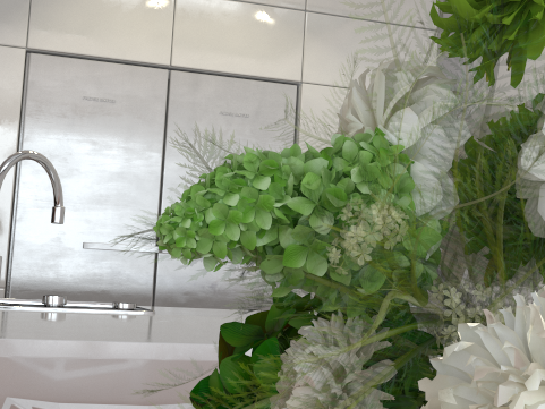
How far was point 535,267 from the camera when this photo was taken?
276 millimetres

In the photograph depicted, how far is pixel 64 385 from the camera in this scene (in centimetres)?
202

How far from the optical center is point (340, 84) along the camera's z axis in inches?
169

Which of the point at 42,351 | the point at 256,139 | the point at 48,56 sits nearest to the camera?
the point at 42,351

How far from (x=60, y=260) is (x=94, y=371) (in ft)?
6.33

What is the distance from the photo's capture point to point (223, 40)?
412cm

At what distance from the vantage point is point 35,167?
3873 mm

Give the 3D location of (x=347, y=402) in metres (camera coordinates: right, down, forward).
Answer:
(0.02, 0.06, 0.30)

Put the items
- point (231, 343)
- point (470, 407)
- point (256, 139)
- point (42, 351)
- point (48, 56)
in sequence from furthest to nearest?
point (256, 139) → point (48, 56) → point (42, 351) → point (231, 343) → point (470, 407)

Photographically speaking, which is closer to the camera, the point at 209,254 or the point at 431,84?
the point at 209,254

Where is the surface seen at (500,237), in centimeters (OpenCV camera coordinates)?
(7, 1, 30)

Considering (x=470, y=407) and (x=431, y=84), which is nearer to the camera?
(x=470, y=407)

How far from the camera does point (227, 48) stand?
413 centimetres

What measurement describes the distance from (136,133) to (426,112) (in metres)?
3.74

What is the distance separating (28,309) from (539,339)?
2297 mm

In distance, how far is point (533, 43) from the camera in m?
0.30

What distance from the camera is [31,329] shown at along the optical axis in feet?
6.92

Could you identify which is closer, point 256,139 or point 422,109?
point 422,109

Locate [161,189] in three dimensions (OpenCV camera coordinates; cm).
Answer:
(-44, -6, 405)

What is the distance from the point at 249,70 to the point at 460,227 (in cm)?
390

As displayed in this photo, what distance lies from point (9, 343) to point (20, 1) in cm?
223

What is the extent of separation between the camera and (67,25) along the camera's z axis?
3.92m

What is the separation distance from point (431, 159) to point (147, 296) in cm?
375
